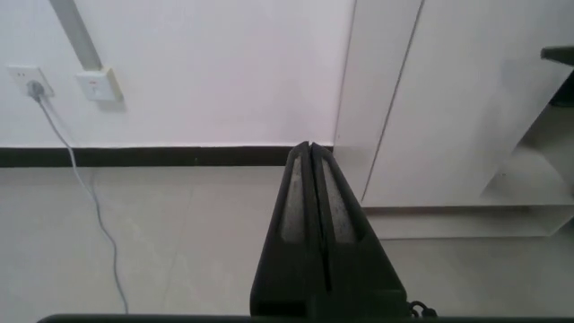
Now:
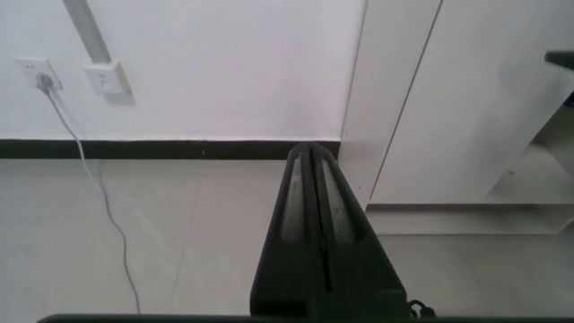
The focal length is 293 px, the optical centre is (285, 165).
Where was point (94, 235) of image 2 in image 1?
[84, 243]
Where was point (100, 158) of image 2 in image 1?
[91, 166]
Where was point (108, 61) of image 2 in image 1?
[100, 68]
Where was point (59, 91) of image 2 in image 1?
[51, 99]
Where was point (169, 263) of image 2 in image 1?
[161, 270]
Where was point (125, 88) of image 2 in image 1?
[116, 95]
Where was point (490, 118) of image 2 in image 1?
[478, 119]
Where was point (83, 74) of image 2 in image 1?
[75, 82]
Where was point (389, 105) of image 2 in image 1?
[378, 107]
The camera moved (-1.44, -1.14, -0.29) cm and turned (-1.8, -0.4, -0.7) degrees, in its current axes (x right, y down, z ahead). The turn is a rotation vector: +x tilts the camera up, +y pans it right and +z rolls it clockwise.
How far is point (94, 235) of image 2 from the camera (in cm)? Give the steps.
In image 1: (84, 243)
Lens distortion: small
With the camera's turn undone = (84, 243) rotated by (1.8, 0.4, 0.7) degrees = (88, 230)
Parallax in x = 88 − 94 = -6 px, too small to triangulate
Depth ≈ 72.1 cm
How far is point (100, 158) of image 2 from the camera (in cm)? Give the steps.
In image 1: (91, 166)
Lens distortion: small
With the camera's turn undone = (91, 166) rotated by (1.8, 0.4, 0.7) degrees = (94, 154)
Parallax in x = 94 − 100 = -6 px, too small to triangulate
Depth ≈ 86.0 cm
